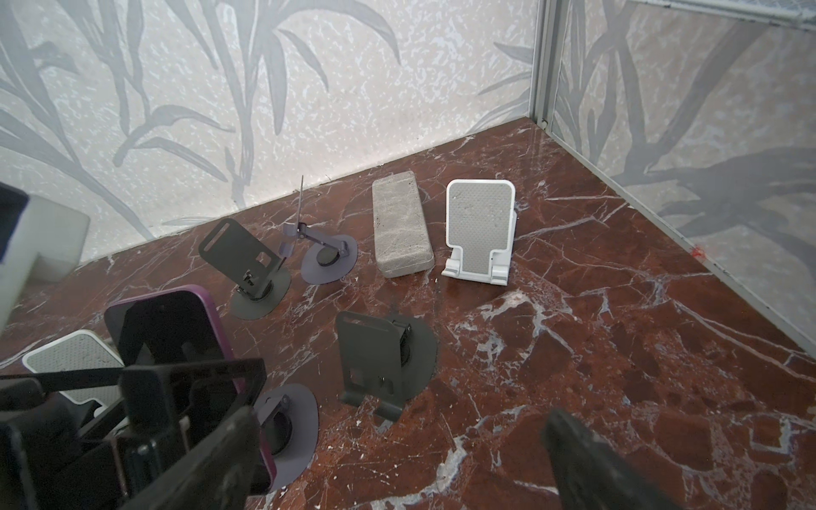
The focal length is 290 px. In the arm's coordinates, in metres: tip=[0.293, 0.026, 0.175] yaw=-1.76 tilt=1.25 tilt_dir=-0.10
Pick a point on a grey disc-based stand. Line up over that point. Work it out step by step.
Grey disc-based stand: pixel (386, 347)
Going straight down, the gripper lands at: (457, 496)
Offset right in the picture ≈ -0.037 m
Offset up in the picture ≈ 0.081 m
Picture right, in the arm's axes = (cos(yaw), sin(yaw)) = (cos(-1.76), sin(-1.76)) = (-0.188, -0.982)
Picture up, in the arm's axes = (-sin(yaw), cos(yaw)) = (0.982, -0.188)
Move = offset right × picture right + offset up × picture up = -0.037 × (-0.188, -0.982) + 0.081 × (0.982, -0.188) = (0.086, 0.021) m
Goal = tip + move = (0.293, 0.026) + (0.086, 0.021) = (0.379, 0.047) m
Length of the move = √(0.086² + 0.021²) = 0.089 m
Lined up before moving (within 0.02 m)? 0.089 ≥ 0.02, so no
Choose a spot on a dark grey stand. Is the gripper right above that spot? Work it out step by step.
Dark grey stand: pixel (230, 248)
Going straight down, the gripper lands at: (457, 496)
Offset right in the picture ≈ -0.223 m
Offset up in the picture ≈ 0.207 m
Picture right, in the arm's axes = (cos(yaw), sin(yaw)) = (cos(-1.76), sin(-1.76)) = (-0.188, -0.982)
Picture up, in the arm's axes = (-sin(yaw), cos(yaw)) = (0.982, -0.188)
Move = offset right × picture right + offset up × picture up = -0.223 × (-0.188, -0.982) + 0.207 × (0.982, -0.188) = (0.245, 0.180) m
Goal = tip + move = (0.293, 0.026) + (0.245, 0.180) = (0.538, 0.206) m
Length of the move = √(0.245² + 0.180²) = 0.304 m
Lined up (within 0.02 m)? 0.304 ≥ 0.02, so no
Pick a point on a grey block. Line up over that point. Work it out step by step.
Grey block: pixel (403, 252)
Going straight down, the gripper lands at: (457, 496)
Offset right in the picture ≈ -0.030 m
Offset up in the picture ≈ 0.206 m
Picture right, in the arm's axes = (cos(yaw), sin(yaw)) = (cos(-1.76), sin(-1.76)) = (-0.188, -0.982)
Picture up, in the arm's axes = (-sin(yaw), cos(yaw)) = (0.982, -0.188)
Move = offset right × picture right + offset up × picture up = -0.030 × (-0.188, -0.982) + 0.206 × (0.982, -0.188) = (0.208, -0.009) m
Goal = tip + move = (0.293, 0.026) + (0.208, -0.009) = (0.501, 0.017) m
Length of the move = √(0.208² + (-0.009)²) = 0.208 m
Lined up before moving (within 0.02 m)? 0.208 ≥ 0.02, so no
